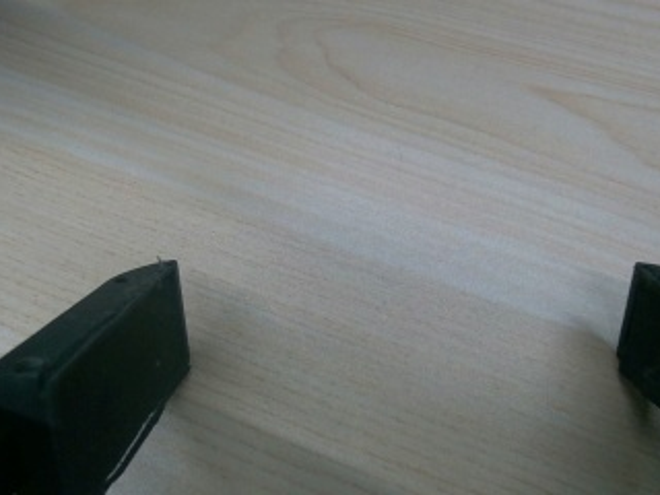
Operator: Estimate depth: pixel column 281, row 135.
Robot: 12.7 centimetres.
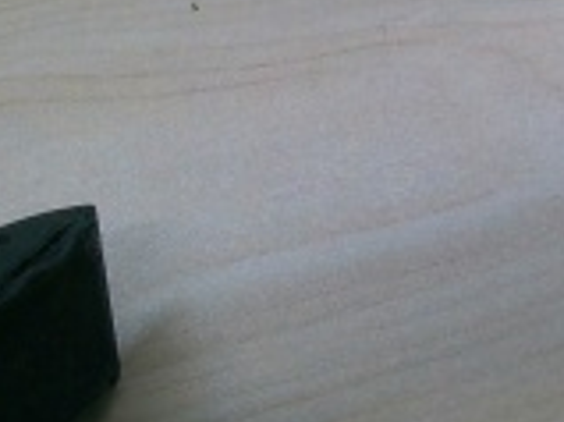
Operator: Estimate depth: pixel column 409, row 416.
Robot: 9.3 centimetres.
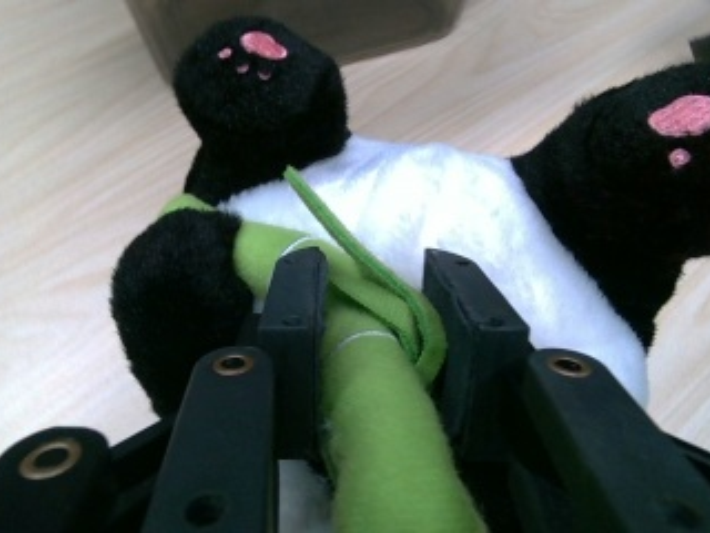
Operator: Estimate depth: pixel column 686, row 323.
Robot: 21.8 centimetres.
